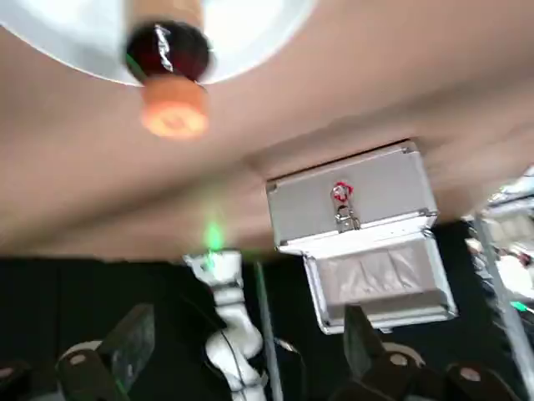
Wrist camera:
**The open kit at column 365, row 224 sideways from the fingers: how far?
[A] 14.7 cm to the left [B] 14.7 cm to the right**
B

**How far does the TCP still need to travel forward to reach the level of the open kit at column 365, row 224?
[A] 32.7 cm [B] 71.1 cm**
A

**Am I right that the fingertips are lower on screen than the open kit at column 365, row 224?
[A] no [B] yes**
B

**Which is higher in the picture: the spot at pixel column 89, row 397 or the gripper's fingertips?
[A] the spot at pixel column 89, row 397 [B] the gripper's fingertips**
B

